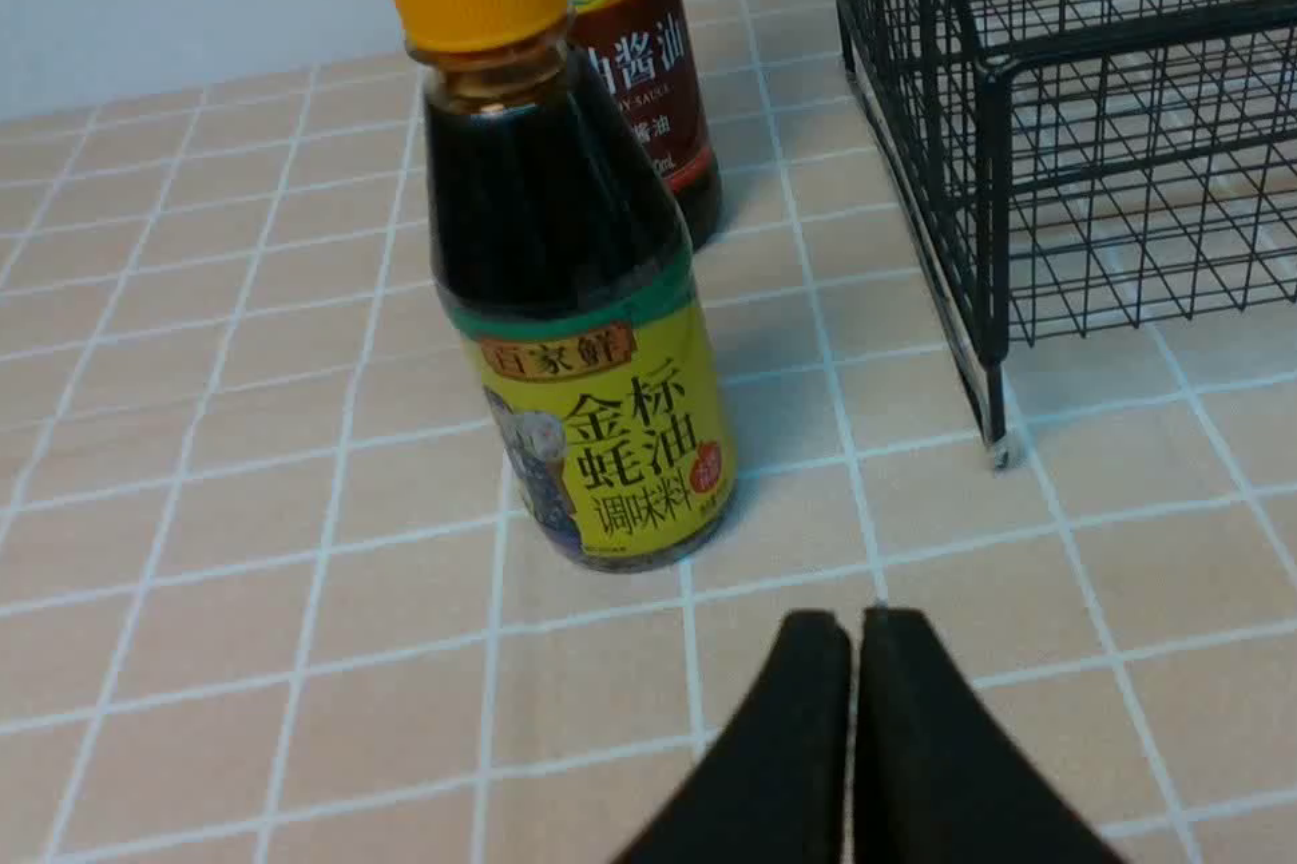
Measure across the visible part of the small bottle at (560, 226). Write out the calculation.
True size ≈ 5.0 cm
Edges: (433, 254), (676, 202)
Size in pixels = √((676 − 433)² + (254 − 202)²) = 249 px
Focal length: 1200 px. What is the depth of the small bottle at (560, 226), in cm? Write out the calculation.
Depth = focal length × true size / size in pixels = 1200 × 5.0 / 249 = 24.1 cm
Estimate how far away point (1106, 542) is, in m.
0.302
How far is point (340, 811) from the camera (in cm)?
26.4
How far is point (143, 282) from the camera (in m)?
0.425
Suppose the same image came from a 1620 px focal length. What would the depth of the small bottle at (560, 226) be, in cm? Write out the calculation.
Depth = focal length × true size / size in pixels = 1620 × 5.0 / 249 = 32.5 cm
